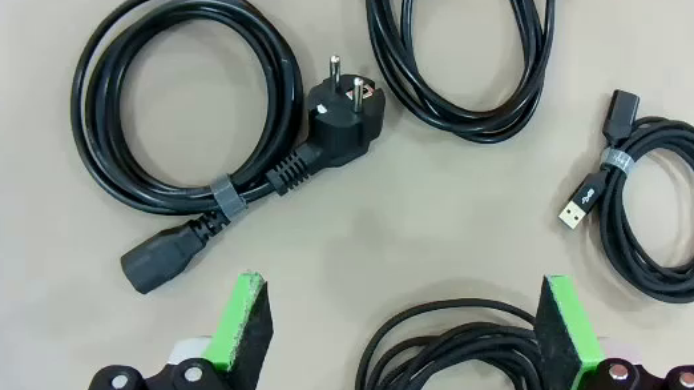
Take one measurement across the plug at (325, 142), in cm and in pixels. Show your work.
Actual size ≈ 6.1 cm
Edge pixels: (298, 184), (366, 79)
Size in pixels = sqrt((366 - 298)^2 + (184 - 79)^2) = 125 px
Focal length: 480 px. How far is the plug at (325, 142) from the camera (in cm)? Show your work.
Distance from the camera = focal length * actual size / size in pixels = 480 * 6.1 / 125 = 23.4 cm
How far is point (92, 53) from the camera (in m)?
0.223
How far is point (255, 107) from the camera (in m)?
0.249
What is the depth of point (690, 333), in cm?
28.2
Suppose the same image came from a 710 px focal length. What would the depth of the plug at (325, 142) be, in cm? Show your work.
Distance from the camera = focal length * actual size / size in pixels = 710 * 6.1 / 125 = 34.6 cm
